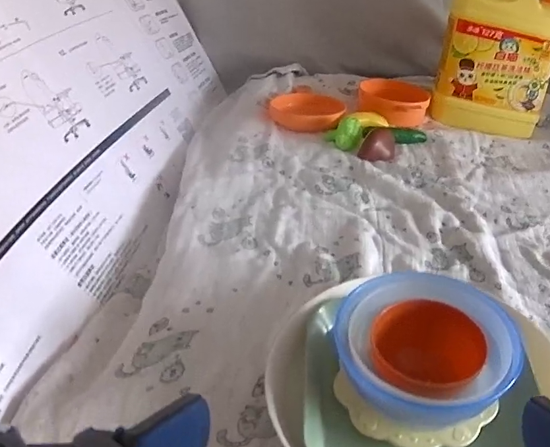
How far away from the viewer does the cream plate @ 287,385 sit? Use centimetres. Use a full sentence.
Along the camera's viewing axis, the cream plate @ 287,385 is 27.1 cm out.

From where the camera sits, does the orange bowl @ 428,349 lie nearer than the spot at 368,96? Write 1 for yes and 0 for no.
1

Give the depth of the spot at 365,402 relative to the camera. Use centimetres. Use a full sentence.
From the lens, the spot at 365,402 is about 24.8 cm away.

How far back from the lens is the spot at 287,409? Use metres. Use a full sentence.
In camera coordinates, the spot at 287,409 has a depth of 0.257 m.

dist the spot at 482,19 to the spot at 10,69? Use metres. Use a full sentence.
The distance of the spot at 482,19 from the spot at 10,69 is about 0.522 m.

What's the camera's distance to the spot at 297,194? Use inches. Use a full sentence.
From the viewpoint of this photo, the spot at 297,194 is 18.4 in away.

